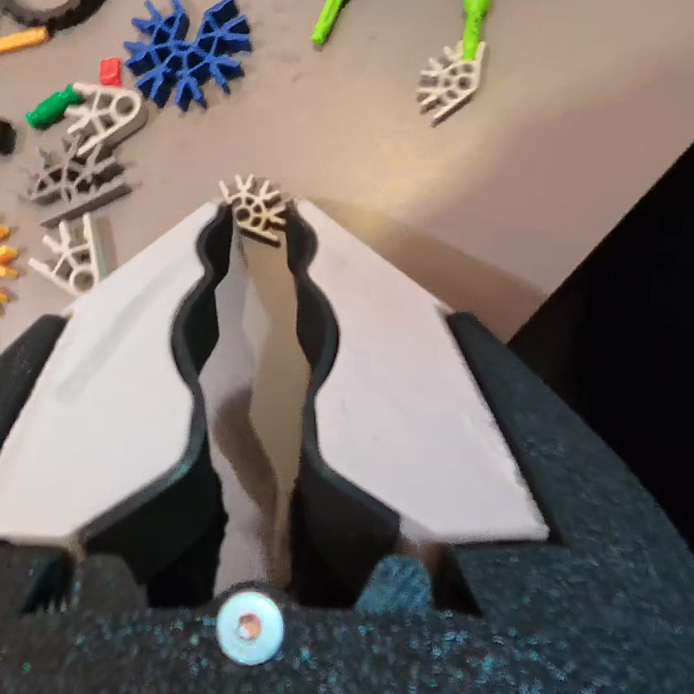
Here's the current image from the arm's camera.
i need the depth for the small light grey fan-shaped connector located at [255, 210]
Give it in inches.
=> roughly 5.9 inches
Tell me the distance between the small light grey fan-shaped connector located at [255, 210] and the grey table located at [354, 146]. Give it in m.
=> roughly 0.032 meters
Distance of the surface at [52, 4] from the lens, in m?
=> roughly 0.156 meters
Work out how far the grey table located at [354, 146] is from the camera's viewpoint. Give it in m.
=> roughly 0.149 meters
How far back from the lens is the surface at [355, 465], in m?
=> roughly 0.074 meters
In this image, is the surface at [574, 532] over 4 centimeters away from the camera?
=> yes
